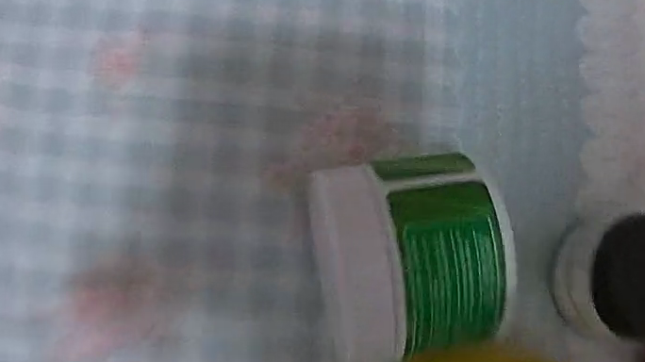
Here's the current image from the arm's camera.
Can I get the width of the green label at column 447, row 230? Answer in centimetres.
3.0 cm
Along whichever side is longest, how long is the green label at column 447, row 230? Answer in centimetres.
4.9 cm
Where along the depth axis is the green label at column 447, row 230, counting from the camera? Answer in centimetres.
16.5 cm
